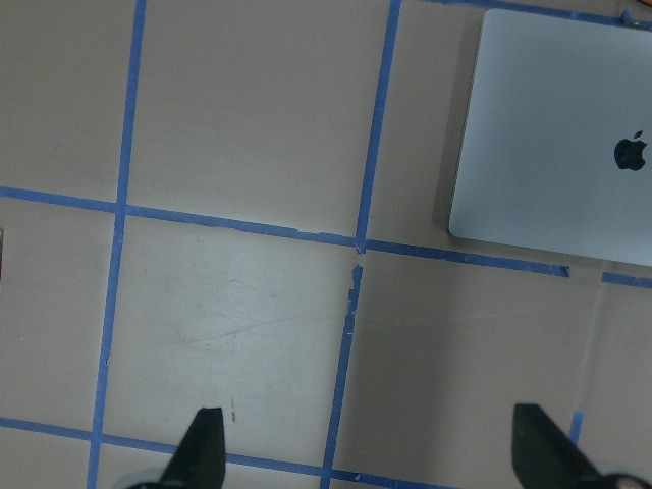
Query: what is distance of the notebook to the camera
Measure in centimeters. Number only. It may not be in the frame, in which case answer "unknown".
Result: 43.7
